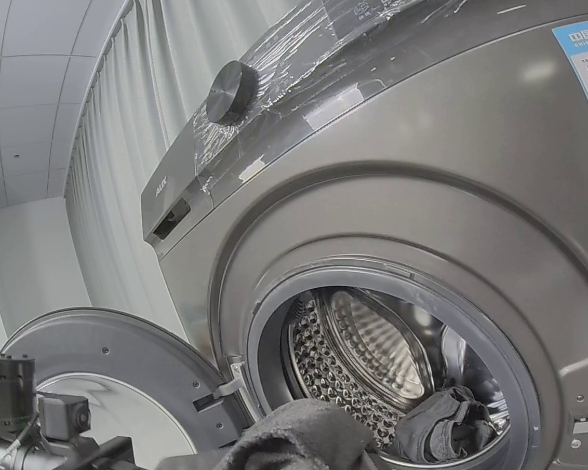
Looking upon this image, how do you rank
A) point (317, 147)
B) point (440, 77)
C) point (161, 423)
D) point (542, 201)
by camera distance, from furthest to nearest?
1. point (161, 423)
2. point (317, 147)
3. point (440, 77)
4. point (542, 201)

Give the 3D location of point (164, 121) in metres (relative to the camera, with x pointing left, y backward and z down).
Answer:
(0.647, -1.308, -0.587)

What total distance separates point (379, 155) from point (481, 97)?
70 mm

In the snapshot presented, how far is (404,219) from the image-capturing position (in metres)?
0.17

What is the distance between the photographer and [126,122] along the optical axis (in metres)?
1.69

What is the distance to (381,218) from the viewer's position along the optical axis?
185mm

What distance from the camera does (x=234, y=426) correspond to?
30.4 centimetres

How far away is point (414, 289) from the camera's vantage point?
0.554ft

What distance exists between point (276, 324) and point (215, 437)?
0.610ft

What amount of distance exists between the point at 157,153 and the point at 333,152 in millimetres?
1473

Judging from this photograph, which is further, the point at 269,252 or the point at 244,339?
the point at 244,339

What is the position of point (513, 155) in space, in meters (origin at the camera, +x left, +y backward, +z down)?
(-0.115, -0.119, -0.049)

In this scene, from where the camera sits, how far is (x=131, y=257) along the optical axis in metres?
1.86

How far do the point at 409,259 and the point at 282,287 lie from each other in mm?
122

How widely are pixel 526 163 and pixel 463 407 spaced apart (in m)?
0.40

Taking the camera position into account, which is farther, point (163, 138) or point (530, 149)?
point (163, 138)

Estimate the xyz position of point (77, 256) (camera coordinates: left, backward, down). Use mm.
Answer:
(3207, -3474, 154)

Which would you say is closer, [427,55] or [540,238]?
[540,238]

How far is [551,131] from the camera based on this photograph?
10.3 cm

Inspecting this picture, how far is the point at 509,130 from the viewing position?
0.12 metres

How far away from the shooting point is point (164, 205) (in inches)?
14.01

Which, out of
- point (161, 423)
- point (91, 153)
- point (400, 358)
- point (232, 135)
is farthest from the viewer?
point (91, 153)

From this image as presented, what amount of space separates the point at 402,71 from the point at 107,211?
2.63 metres
